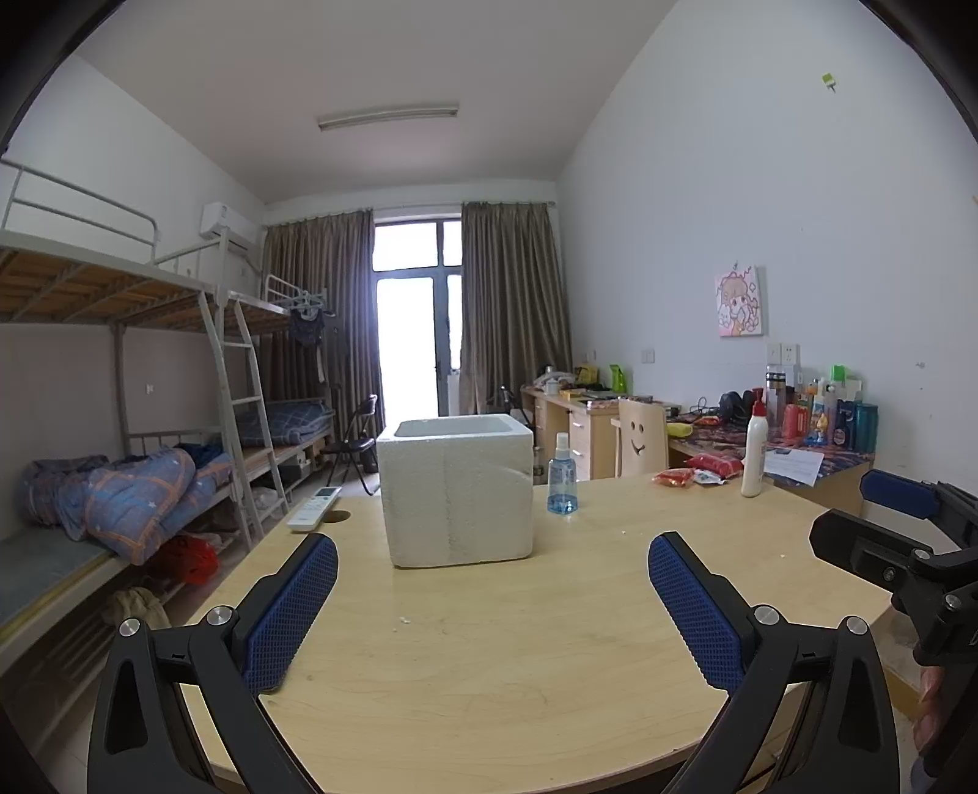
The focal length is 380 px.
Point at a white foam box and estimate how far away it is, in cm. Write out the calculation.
Location: (458, 489)
Opposite edges: (381, 497), (533, 484)
Size in pixels = sqrt((533 - 381)^2 + (497 - 484)^2) = 153 px
Real size ≈ 17.4 cm
Depth = focal length * real size / size in pixels = 380 * 17.4 / 153 = 43.2 cm
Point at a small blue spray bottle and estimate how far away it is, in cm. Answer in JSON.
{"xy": [562, 477], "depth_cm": 58.7}
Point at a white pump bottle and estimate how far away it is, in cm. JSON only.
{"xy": [755, 449], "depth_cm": 55.3}
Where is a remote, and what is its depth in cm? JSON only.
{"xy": [314, 507], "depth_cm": 57.6}
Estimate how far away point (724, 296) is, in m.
1.411
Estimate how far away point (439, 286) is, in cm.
380.7
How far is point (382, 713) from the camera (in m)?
0.207
